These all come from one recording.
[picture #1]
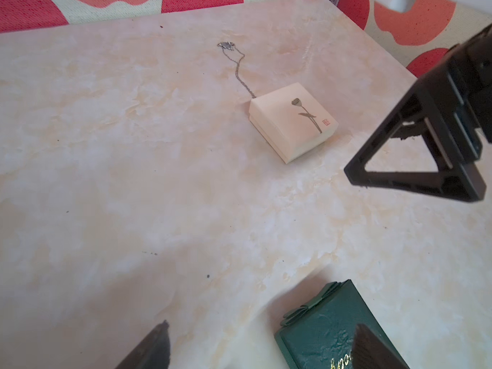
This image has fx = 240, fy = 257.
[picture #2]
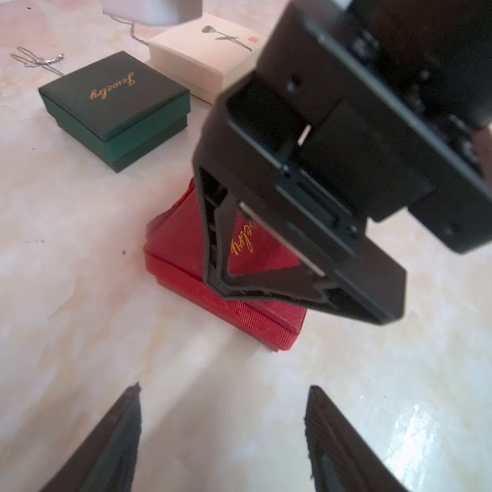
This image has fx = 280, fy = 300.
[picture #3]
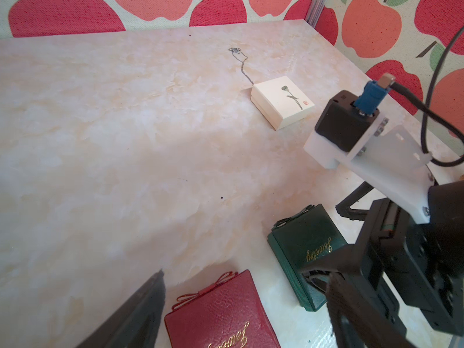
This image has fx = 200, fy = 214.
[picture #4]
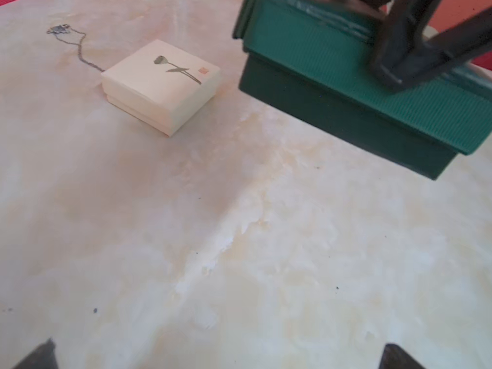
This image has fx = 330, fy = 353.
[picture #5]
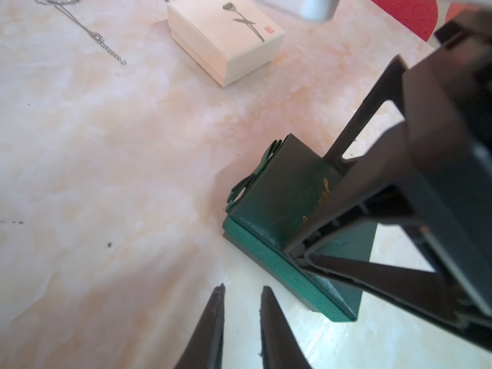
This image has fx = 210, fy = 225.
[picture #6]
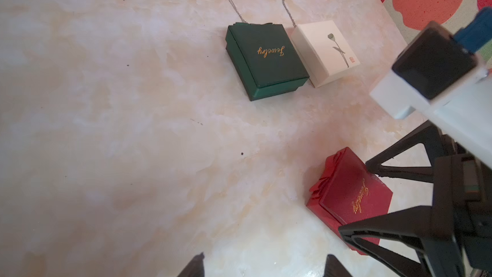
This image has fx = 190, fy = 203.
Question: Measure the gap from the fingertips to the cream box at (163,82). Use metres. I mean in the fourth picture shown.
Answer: Looks like 0.274 m.

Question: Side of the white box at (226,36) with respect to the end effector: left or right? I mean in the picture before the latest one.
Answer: Left.

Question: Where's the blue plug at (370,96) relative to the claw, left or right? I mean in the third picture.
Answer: Easy: right.

